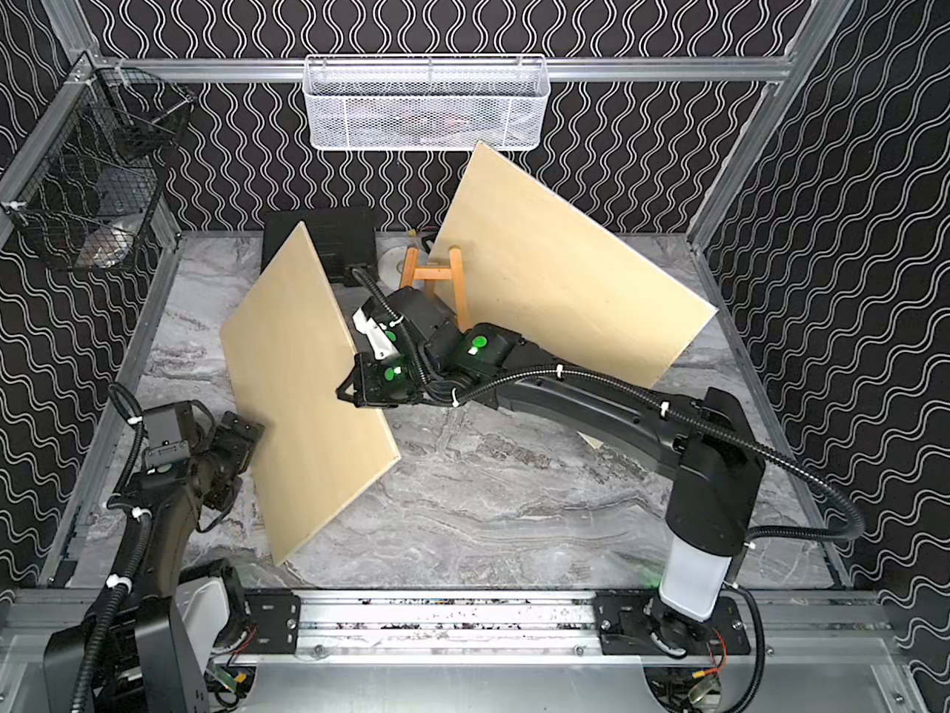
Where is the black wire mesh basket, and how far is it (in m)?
(95, 190), 0.928 m
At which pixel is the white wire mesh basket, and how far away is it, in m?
(396, 101), 0.612 m
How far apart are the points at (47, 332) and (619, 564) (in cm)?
93.2
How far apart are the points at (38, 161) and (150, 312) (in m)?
0.440
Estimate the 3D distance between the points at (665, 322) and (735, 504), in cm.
30.5
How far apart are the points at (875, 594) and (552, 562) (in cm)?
45.2
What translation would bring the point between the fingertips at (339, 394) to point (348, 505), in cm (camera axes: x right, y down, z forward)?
1.7, 13.7, -4.6
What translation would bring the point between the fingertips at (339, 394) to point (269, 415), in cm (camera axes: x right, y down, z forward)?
-12.8, 5.6, 12.1
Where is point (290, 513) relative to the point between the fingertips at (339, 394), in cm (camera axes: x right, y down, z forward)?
-8.0, 18.6, 4.8
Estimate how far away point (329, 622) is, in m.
0.776
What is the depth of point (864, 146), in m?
0.808
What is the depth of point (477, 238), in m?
0.962
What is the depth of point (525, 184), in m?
0.866
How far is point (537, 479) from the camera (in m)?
0.895
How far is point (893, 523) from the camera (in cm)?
74.8
